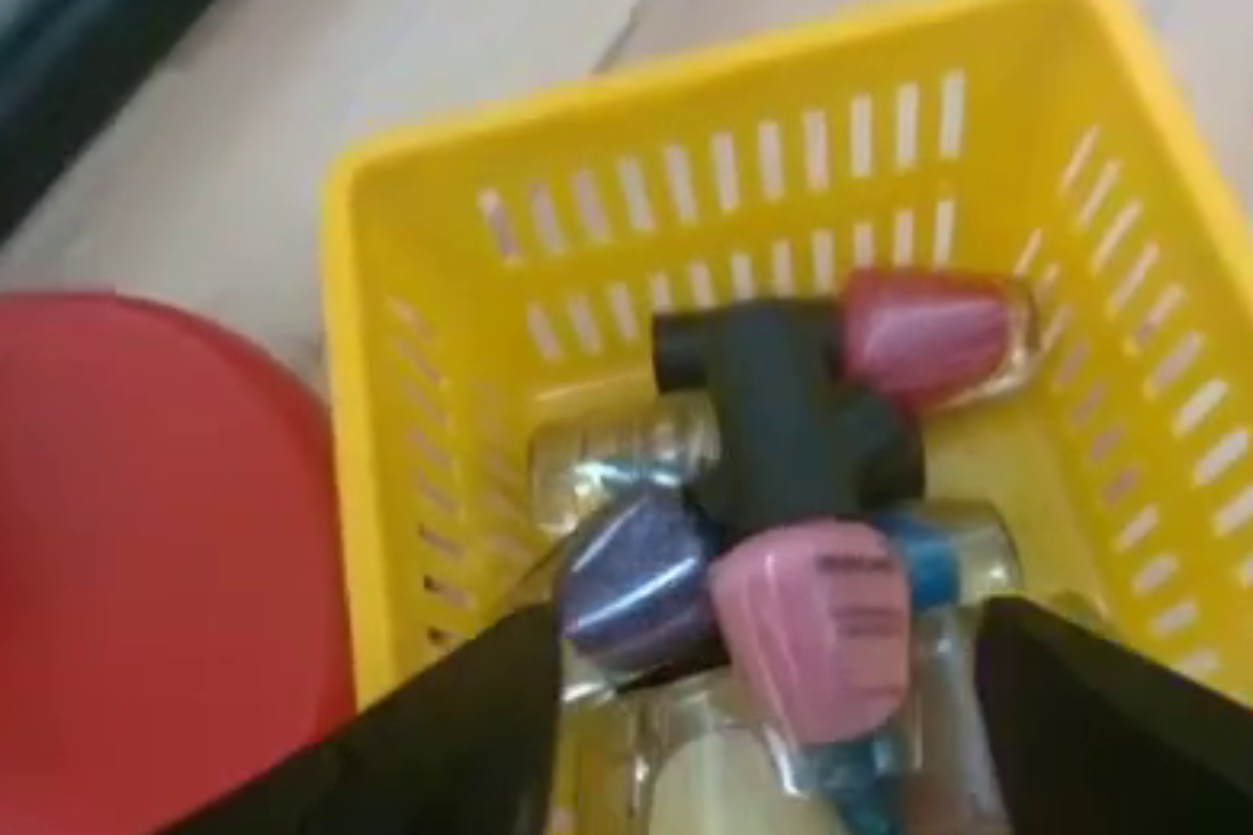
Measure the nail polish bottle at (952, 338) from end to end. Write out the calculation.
Real size: about 3.2 cm
Edge pixels: (843, 338), (1032, 338)
Size in the image = 1032 - 843 = 189 px
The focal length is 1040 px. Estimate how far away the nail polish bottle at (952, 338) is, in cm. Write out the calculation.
Distance from the camera = focal length * real size / size in the image = 1040 * 3.2 / 189 = 17.6 cm
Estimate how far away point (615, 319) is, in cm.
17.8
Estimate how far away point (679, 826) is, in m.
0.130
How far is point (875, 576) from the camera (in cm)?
13.3
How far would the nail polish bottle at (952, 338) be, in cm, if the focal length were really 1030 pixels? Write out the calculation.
Distance from the camera = focal length * real size / size in the image = 1030 * 3.2 / 189 = 17.4 cm
